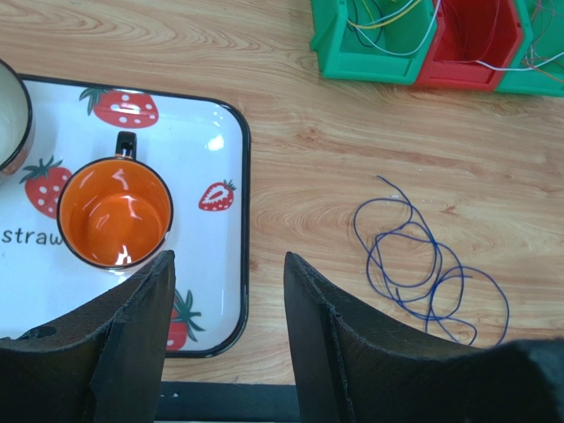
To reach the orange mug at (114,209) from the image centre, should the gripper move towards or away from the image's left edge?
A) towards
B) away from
A)
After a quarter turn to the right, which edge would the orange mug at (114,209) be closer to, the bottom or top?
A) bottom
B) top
B)
